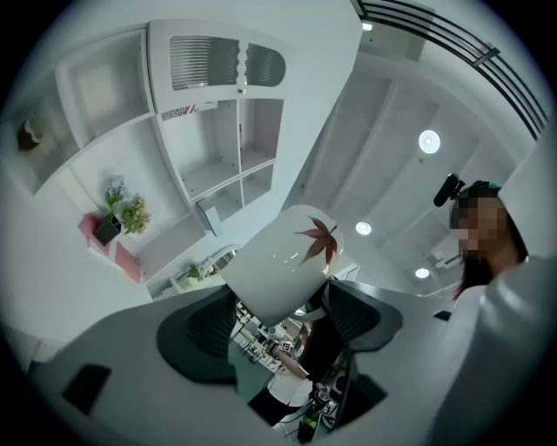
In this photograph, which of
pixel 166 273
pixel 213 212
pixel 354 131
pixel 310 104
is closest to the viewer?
pixel 213 212

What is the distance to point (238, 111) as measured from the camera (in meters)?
0.466

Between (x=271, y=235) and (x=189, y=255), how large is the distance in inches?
51.63

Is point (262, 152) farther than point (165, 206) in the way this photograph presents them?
Yes

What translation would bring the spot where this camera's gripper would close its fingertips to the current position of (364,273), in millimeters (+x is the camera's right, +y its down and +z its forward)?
(4013, 2447, 5282)

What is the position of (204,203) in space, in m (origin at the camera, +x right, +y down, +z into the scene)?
(-0.381, -0.087, 0.607)

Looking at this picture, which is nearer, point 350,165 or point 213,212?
point 213,212

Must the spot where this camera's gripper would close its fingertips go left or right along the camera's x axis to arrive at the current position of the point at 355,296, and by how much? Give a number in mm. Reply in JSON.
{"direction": "right", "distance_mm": 32}

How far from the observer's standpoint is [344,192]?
4.886m

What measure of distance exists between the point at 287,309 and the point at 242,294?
31 millimetres

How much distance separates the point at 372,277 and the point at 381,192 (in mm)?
4040

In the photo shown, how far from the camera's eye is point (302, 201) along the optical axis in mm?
6728

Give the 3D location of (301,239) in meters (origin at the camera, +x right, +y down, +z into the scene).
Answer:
(0.014, 0.012, 0.085)

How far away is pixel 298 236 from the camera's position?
8.5 centimetres

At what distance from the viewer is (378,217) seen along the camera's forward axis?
4403 millimetres

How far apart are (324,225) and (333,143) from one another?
5.158 m

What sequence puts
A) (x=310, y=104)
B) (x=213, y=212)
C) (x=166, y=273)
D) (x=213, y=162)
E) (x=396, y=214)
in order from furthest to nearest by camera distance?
(x=396, y=214) > (x=310, y=104) > (x=166, y=273) > (x=213, y=162) > (x=213, y=212)

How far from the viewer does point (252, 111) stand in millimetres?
742

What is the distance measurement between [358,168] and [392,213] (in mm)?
2101

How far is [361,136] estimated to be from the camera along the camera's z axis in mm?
3344

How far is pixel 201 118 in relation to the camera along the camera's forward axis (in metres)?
0.542

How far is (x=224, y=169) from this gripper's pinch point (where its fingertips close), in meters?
0.804

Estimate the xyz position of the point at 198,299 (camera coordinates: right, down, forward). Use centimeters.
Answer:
(-4.2, 4.1, 5.6)

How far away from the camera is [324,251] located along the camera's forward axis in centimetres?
8.6

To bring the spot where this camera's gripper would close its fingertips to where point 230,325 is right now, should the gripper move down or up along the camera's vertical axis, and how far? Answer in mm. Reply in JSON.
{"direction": "down", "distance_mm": 19}

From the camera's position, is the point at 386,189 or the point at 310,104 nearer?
the point at 310,104

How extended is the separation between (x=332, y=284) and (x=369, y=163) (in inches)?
198.02
